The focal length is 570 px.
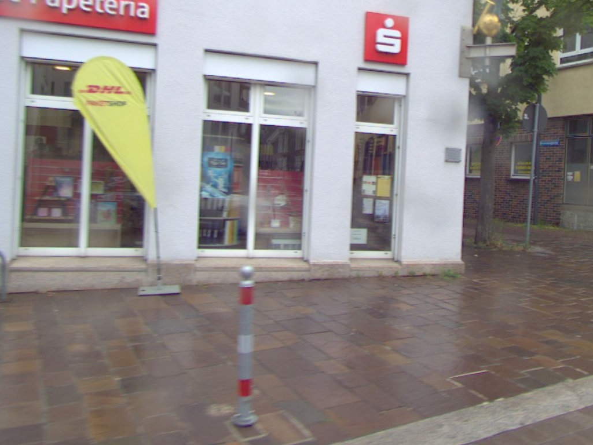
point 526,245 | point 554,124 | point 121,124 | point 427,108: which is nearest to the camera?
point 121,124

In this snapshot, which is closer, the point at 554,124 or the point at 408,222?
the point at 408,222

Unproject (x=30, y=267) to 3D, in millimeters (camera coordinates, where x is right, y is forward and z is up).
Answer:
(-3095, 6850, -501)

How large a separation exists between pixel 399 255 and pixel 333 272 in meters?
1.05

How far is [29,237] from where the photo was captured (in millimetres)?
7650

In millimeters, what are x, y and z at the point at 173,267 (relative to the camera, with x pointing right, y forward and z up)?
(-1546, 7331, -542)

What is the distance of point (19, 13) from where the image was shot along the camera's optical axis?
661cm

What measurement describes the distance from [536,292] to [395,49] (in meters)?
3.64

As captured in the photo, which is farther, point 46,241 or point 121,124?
point 46,241

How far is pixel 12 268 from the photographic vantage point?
6.81 metres

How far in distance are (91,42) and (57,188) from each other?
6.39 ft

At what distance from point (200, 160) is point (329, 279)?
2.34 metres

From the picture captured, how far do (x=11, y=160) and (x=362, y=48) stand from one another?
4.67 metres

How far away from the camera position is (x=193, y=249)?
297 inches

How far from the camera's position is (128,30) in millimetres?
6976

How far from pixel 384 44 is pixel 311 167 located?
1.94m

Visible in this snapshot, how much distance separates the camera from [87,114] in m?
6.36

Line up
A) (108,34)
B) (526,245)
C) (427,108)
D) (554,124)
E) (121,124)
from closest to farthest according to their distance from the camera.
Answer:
(121,124), (108,34), (427,108), (526,245), (554,124)

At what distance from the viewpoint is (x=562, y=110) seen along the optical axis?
1755cm

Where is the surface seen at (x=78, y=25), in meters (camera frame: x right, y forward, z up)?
(-2.61, 6.80, 2.28)

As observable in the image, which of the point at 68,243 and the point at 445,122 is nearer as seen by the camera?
the point at 68,243

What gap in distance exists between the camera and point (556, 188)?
1798 cm

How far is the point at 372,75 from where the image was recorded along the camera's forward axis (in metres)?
7.93
